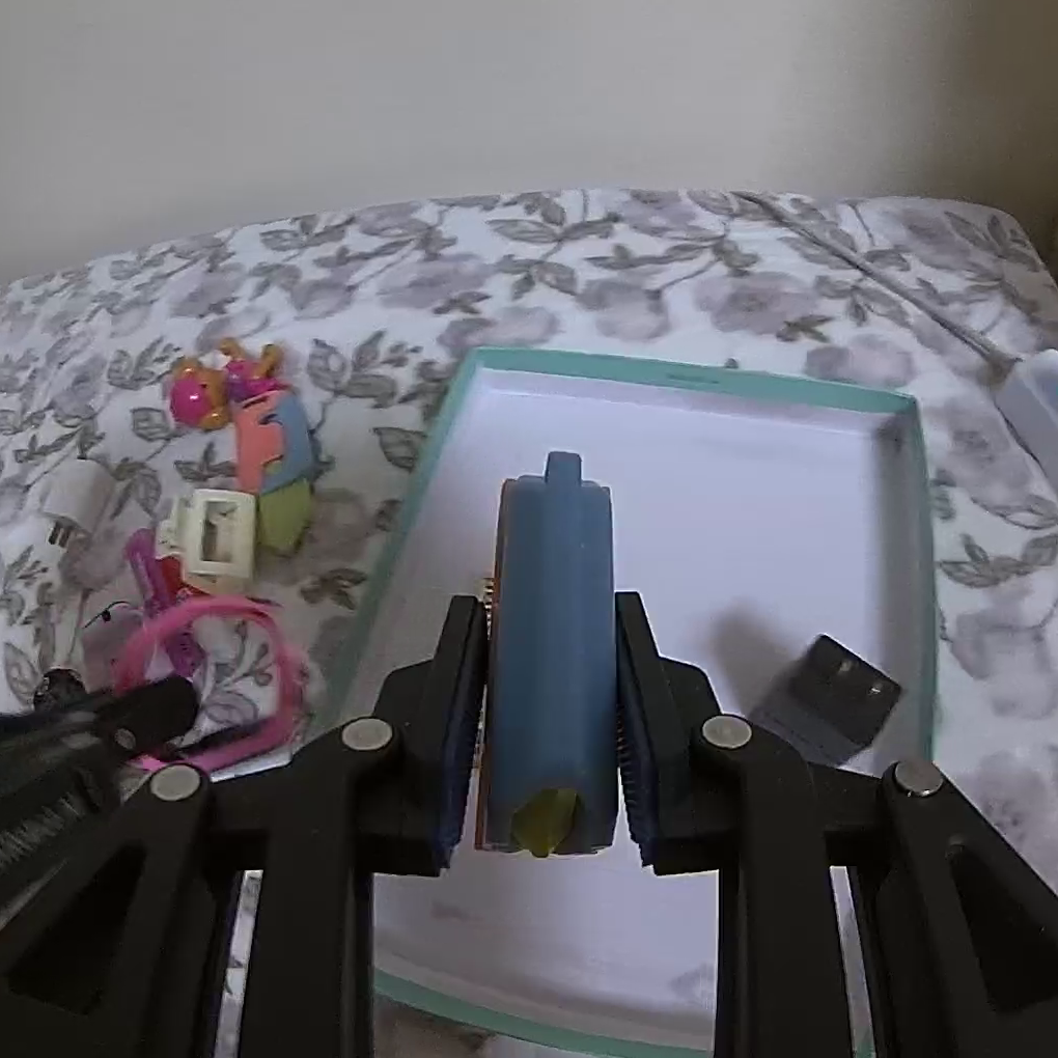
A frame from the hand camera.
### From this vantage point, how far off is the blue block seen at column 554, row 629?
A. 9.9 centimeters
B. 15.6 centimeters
A. 9.9 centimeters

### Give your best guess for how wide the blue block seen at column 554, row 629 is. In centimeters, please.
2.1 centimeters.

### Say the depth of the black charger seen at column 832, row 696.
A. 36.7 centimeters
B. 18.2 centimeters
B. 18.2 centimeters

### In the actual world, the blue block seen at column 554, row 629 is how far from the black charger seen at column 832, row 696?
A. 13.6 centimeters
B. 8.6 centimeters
A. 13.6 centimeters

